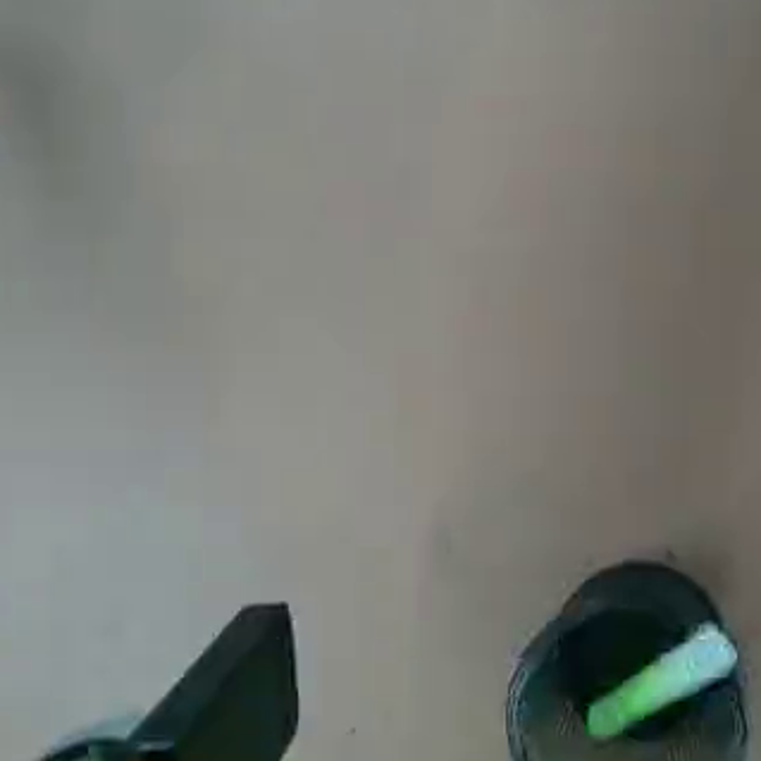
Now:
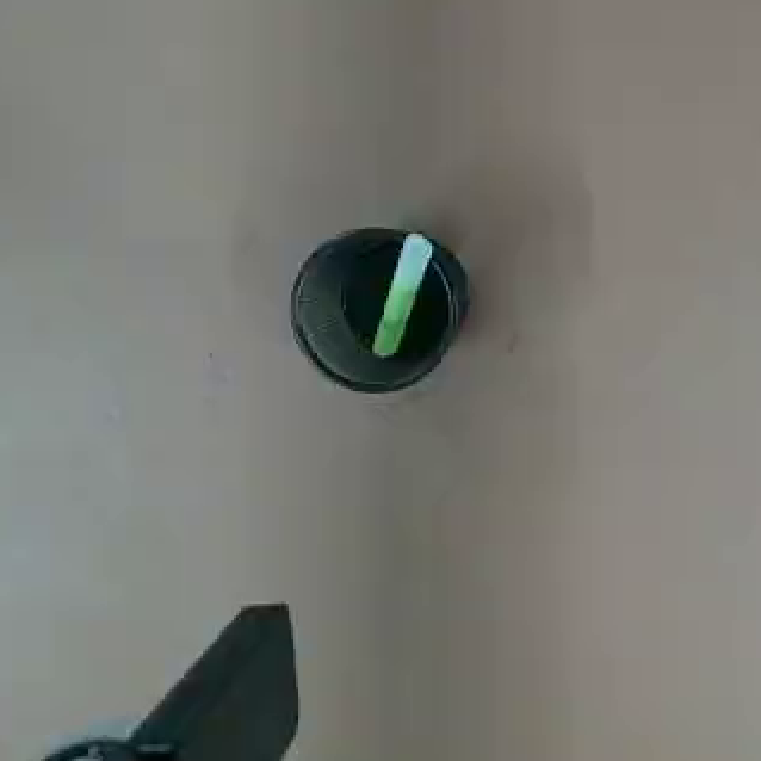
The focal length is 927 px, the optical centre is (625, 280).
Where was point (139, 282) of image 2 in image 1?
[308, 567]
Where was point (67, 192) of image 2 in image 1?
[251, 433]
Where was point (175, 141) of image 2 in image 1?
[393, 395]
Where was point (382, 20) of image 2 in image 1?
[681, 286]
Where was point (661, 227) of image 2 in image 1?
out of view
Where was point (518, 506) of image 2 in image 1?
out of view
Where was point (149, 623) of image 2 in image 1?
out of view
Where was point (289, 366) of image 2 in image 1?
[472, 722]
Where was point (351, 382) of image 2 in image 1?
out of view
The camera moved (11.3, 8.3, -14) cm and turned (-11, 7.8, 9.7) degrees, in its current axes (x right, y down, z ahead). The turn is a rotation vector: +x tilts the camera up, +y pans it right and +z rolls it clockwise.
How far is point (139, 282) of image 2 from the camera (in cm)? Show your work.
In image 1: (308, 567)
Lens distortion: small
Without the rotation = (308, 567) rotated by (11, -7.8, -9.7) degrees = (218, 451)
Disparity in y = 451 - 282 = 169 px
Pixels from centre = 451 - 280 = 171 px
Depth = (focal length * move down - pixels from centre * move ahead) / disparity = (927 * 8.3 - 171 * (-14)) / 169 = (7694.1 - (-2394)) / 169 = 10088.1 / 169 = 59.7 cm
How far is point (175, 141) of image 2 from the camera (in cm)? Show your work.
In image 1: (393, 395)
Lens distortion: small
Without the rotation = (393, 395) rotated by (11, -7.8, -9.7) degrees = (265, 268)
Disparity in y = 268 - 141 = 127 px
Pixels from centre = 268 - 280 = -12 px
Depth = (focal length * move down - pixels from centre * move ahead) / disparity = (927 * 8.3 - (-12) * (-14)) / 127 = (7694.1 - 168) / 127 = 7526.1 / 127 = 59.3 cm
